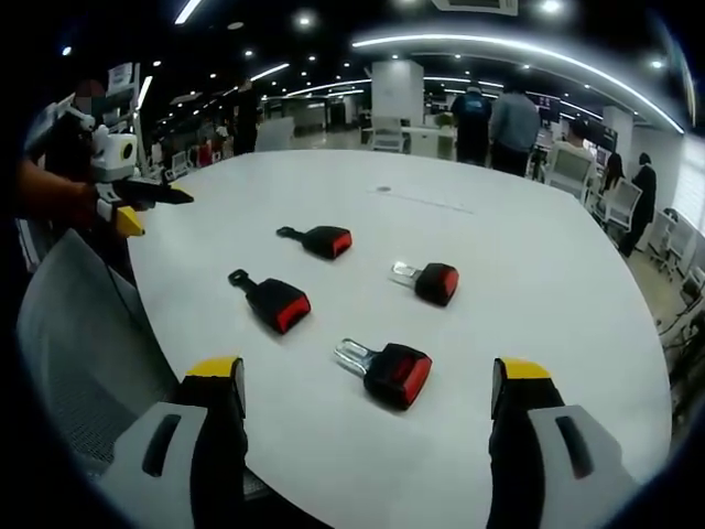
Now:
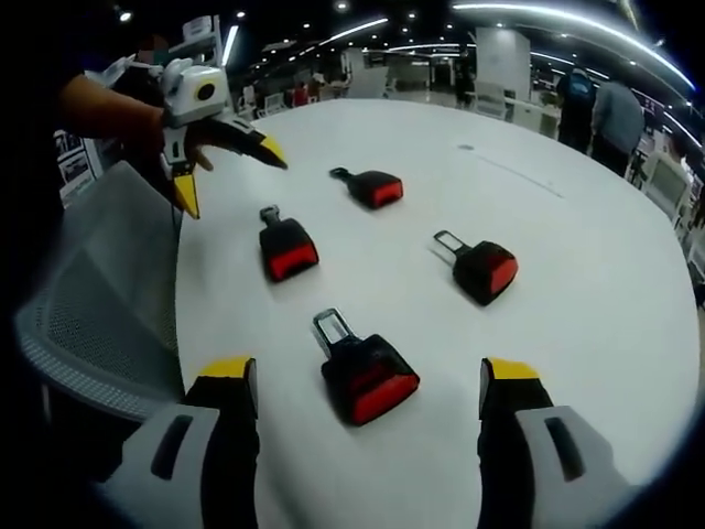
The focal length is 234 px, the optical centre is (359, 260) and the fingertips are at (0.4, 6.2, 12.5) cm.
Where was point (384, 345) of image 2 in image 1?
[400, 346]
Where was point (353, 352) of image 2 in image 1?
[381, 358]
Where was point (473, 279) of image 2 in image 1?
[431, 292]
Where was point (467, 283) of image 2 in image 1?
[428, 296]
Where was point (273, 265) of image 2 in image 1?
[279, 320]
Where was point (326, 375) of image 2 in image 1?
[368, 382]
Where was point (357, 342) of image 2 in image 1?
[378, 352]
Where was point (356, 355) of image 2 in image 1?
[385, 359]
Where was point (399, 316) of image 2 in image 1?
[390, 330]
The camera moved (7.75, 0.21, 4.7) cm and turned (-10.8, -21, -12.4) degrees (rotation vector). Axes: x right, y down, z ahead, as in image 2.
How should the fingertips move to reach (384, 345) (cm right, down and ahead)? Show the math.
Same point in image 1: (400, 346)
Lens distortion: small
With the camera's turn undone = (400, 346) rotated by (10.8, 21, 12.4) degrees = (476, 323)
Disparity in x = 476 - 384 = 92 px
Pixels from centre = 476 - 359 = 117 px
Depth = (focal length × move right - pixels from centre × move ahead) / disparity = (234 × 7.75 - 117 × 4.7) / 92 = (1813.5 - 549.9) / 92 = 1263.6 / 92 = 13.7 cm
Right of the camera ≈ 1.6 cm
Down from the camera ≈ 5.2 cm
Offset = (right, down, depth) - fingertips = (1.6, 5.2, 13.7) - (0.4, 6.2, 12.5) = (1.2, -1.0, 1.2) cm
Would the fingertips close on that exact spot? maybe
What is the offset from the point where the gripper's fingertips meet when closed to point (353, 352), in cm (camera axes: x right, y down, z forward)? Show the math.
Same point in image 1: (381, 358)
Lens distortion: small
With the camera's turn undone = (381, 358) rotated by (10.8, 21, 12.4) degrees = (451, 327)
Disparity in x = 451 - 353 = 98 px
Pixels from centre = 451 - 359 = 92 px
Depth = (focal length × move right - pixels from centre × move ahead) / disparity = (234 × 7.75 - 92 × 4.7) / 98 = (1813.5 - 432.4) / 98 = 1381.1 / 98 = 14.1 cm
Right of the camera ≈ -0.4 cm
Down from the camera ≈ 5.8 cm
Offset = (right, down, depth) - fingertips = (-0.4, 5.8, 14.1) - (0.4, 6.2, 12.5) = (-0.8, -0.4, 1.6) cm
Would the fingertips close on that exact spot? no
